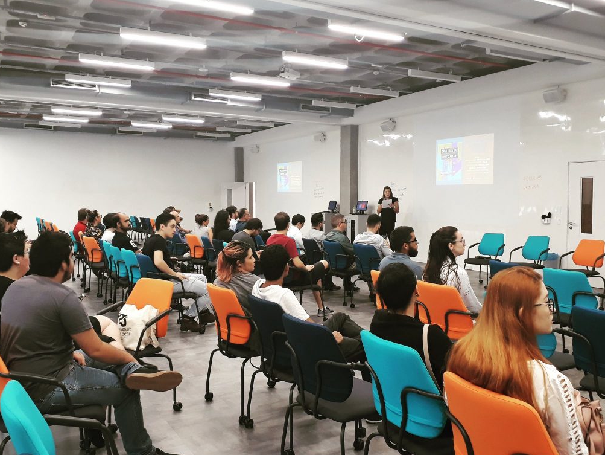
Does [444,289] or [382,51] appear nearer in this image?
[444,289]

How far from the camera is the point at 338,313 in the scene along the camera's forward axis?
138 inches

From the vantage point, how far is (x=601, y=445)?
1.73 meters

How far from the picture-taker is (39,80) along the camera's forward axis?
9767 millimetres

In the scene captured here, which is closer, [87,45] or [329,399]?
[329,399]

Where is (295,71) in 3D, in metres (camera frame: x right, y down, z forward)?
(-0.13, -2.70, 8.82)

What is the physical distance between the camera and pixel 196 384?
4029mm

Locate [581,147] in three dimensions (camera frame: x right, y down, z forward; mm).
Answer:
(4490, -1292, 8213)

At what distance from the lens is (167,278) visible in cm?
551

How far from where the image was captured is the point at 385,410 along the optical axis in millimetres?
2231

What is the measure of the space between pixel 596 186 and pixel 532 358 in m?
7.56

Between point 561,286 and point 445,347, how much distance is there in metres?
2.60

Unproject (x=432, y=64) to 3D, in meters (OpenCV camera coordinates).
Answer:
(2.29, -2.86, 8.97)

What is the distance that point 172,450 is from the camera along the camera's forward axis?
9.68 feet

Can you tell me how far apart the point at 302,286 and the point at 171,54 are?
15.9 ft

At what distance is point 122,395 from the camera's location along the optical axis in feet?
8.51

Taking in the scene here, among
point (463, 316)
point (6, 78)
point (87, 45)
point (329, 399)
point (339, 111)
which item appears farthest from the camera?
point (339, 111)

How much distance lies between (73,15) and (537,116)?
746 centimetres

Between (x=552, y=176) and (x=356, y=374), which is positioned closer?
(x=356, y=374)

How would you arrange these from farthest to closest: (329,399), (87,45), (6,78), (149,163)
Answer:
(149,163)
(6,78)
(87,45)
(329,399)

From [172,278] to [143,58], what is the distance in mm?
5000

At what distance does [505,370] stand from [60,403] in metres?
2.03

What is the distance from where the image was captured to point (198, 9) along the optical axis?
6344mm
